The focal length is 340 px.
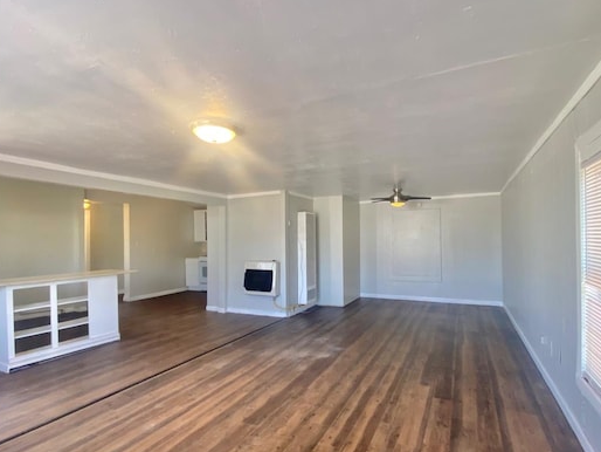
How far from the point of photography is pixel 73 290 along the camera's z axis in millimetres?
6244

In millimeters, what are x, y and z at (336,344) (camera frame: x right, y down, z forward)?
(480, 1575, 4366)

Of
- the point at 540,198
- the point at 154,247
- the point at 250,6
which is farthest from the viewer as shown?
the point at 154,247

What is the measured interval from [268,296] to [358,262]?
2625 millimetres

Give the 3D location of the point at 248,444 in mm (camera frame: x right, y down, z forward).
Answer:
(-348, 1480, 2244)

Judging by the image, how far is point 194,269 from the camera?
9464 millimetres

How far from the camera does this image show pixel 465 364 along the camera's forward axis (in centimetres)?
354

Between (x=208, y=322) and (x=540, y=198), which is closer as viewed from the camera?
(x=540, y=198)

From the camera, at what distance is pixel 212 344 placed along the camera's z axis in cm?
448

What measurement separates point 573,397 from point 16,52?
12.7ft

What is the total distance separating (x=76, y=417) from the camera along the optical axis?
267cm

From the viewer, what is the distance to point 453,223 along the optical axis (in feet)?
22.9

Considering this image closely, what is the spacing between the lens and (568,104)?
85.8 inches

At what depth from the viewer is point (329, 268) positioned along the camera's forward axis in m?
6.98

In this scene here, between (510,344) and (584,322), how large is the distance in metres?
2.45

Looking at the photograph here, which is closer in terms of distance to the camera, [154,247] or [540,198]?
[540,198]

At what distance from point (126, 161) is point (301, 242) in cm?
331

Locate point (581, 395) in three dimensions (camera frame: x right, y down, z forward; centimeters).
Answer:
(185, 111, 207)

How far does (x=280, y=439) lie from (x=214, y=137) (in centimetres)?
224

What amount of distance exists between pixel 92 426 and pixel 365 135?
3.10 meters

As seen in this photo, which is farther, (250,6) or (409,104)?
(409,104)

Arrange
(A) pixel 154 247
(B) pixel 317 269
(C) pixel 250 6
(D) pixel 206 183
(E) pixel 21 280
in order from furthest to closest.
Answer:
(A) pixel 154 247, (B) pixel 317 269, (D) pixel 206 183, (E) pixel 21 280, (C) pixel 250 6

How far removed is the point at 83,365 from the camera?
380cm
